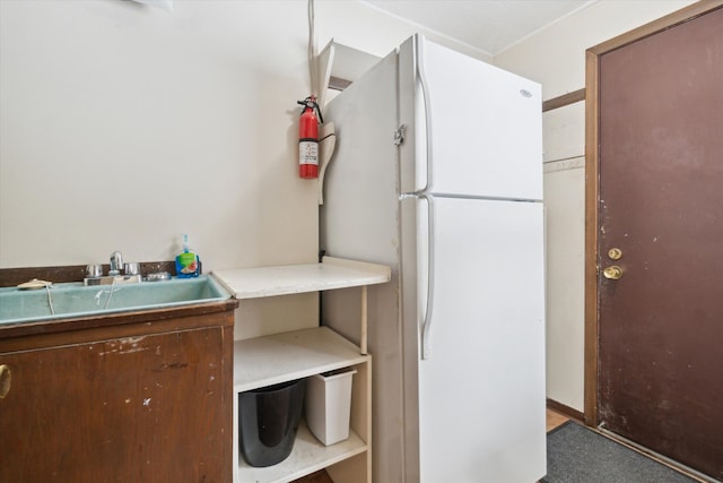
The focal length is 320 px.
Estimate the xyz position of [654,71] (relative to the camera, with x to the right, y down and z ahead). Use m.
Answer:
(1.52, -0.88, 1.66)

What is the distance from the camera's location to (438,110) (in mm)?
1153

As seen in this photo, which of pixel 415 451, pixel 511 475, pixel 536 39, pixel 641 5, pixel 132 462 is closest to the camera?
pixel 132 462

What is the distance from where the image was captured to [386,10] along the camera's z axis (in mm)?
2049

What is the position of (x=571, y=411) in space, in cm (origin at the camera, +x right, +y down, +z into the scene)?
(134, 109, 205)

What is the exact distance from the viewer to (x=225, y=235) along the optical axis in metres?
1.52

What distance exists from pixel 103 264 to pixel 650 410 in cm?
273

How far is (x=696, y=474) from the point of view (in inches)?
61.0

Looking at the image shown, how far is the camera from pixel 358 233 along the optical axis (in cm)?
147

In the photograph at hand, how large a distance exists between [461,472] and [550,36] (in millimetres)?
2576

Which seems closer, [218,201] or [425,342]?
[425,342]

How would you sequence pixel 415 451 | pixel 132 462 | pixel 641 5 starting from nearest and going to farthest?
pixel 132 462 → pixel 415 451 → pixel 641 5

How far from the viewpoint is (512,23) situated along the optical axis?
214 cm

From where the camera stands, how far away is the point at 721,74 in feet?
4.78

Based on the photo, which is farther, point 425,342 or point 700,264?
point 700,264

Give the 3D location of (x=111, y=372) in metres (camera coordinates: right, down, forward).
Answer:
(-0.64, 0.34, 0.82)

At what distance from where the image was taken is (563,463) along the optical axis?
1653 millimetres

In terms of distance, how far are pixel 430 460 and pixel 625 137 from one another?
1.93 meters

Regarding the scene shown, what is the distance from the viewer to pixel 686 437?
1.59 meters

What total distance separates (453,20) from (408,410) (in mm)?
2347

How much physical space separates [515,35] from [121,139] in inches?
99.4

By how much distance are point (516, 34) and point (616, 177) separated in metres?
1.24

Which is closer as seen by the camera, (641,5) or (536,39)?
(641,5)
